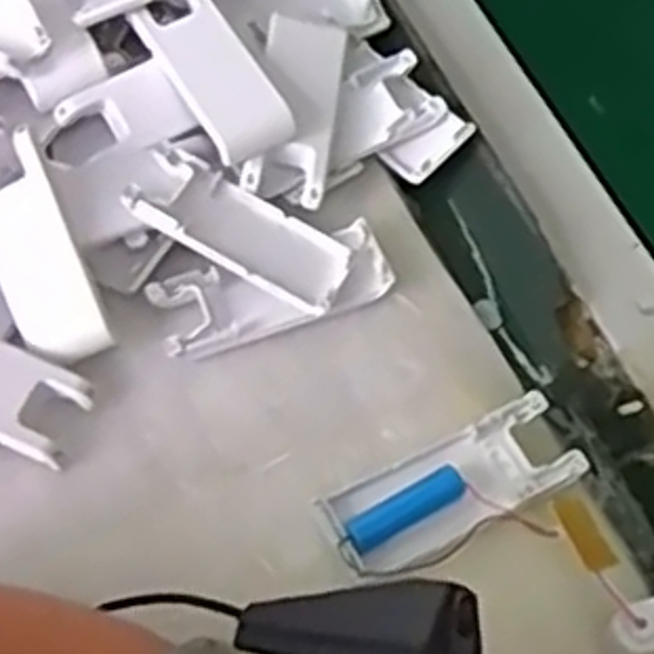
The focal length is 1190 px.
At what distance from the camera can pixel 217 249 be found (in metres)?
0.52

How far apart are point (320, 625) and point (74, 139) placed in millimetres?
293

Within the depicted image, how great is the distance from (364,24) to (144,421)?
0.796 ft

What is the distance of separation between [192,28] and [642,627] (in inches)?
12.95

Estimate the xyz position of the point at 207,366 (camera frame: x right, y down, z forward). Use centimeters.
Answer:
(-5.2, 1.7, 51.0)

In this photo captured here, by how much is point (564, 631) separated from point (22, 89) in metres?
0.34

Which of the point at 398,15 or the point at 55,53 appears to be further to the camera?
the point at 398,15

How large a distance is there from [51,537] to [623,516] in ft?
0.76

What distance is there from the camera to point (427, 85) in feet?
1.88

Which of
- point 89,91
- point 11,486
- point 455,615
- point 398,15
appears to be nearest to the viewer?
point 455,615

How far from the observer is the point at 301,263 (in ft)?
1.72

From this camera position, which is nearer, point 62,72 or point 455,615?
point 455,615

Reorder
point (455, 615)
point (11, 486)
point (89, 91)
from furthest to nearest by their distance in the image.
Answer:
point (89, 91) > point (11, 486) > point (455, 615)

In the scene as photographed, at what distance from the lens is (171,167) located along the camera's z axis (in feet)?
1.74

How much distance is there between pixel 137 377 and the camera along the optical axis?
51.0 cm

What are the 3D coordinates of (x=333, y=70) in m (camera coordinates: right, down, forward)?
(0.003, -0.123, 0.565)

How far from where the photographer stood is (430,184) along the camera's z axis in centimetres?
56.8

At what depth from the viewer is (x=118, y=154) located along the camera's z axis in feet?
1.78

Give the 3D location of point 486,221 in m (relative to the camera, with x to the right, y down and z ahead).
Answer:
(0.074, -0.049, 0.553)

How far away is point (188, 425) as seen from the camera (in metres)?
0.49

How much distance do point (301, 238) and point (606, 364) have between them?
144 millimetres

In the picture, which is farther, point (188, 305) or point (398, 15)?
point (398, 15)

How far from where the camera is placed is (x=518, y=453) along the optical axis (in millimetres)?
485
